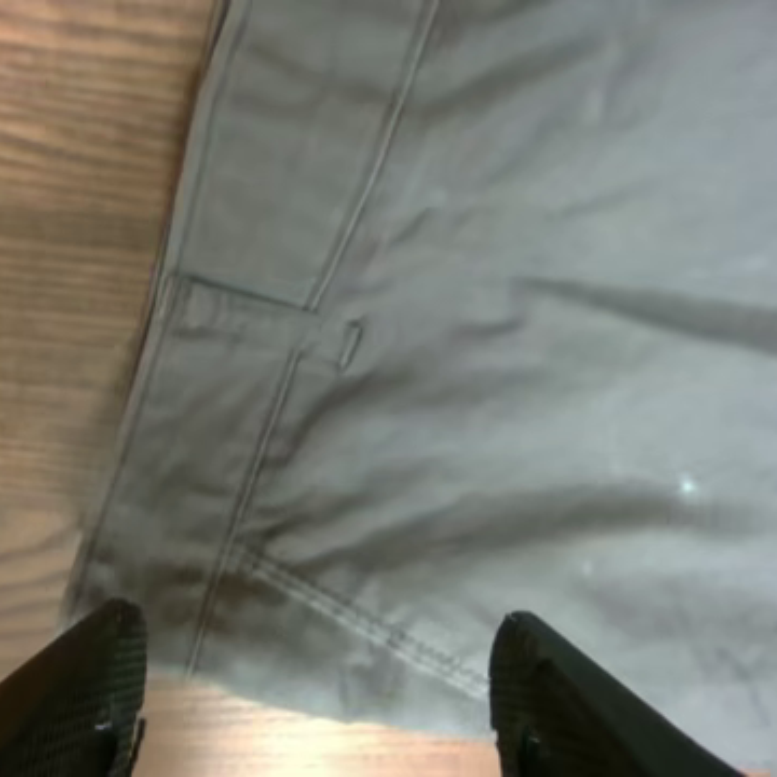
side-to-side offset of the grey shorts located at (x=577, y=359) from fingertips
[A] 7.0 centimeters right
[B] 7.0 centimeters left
[A]
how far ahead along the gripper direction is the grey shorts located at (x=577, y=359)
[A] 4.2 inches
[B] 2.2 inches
[A]
